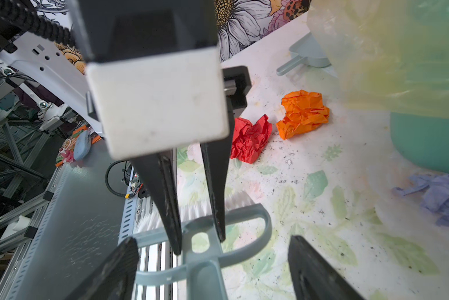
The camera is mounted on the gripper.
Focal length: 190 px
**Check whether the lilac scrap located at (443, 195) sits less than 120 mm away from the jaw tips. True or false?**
false

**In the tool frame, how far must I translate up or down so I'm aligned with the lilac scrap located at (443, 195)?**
63 mm down

